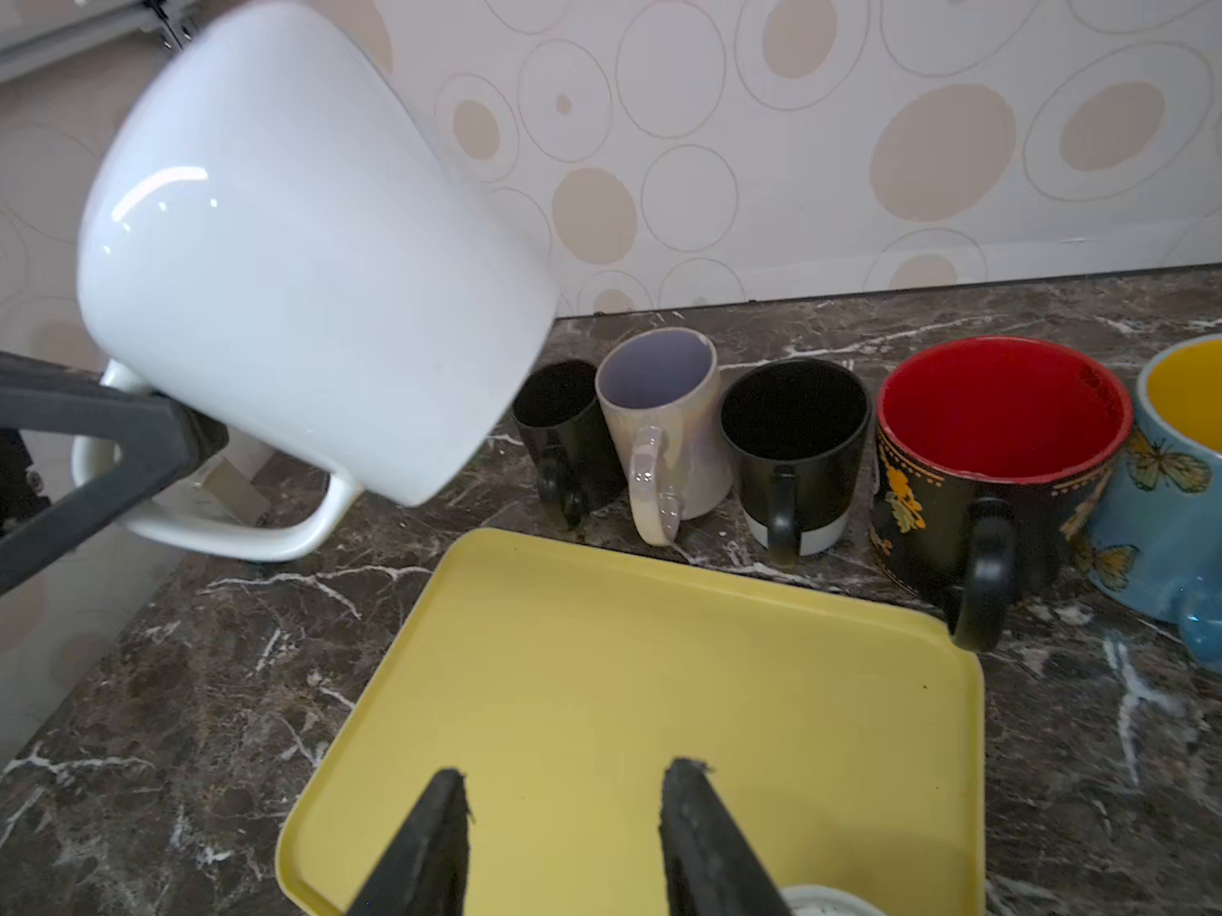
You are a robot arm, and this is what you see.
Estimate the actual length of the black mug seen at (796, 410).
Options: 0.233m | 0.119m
0.119m
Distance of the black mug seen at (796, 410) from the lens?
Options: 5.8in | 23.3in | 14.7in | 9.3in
14.7in
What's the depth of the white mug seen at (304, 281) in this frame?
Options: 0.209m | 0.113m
0.113m
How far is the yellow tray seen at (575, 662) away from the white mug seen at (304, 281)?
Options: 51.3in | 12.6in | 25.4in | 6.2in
12.6in
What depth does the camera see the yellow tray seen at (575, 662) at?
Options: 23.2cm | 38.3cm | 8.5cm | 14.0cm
38.3cm
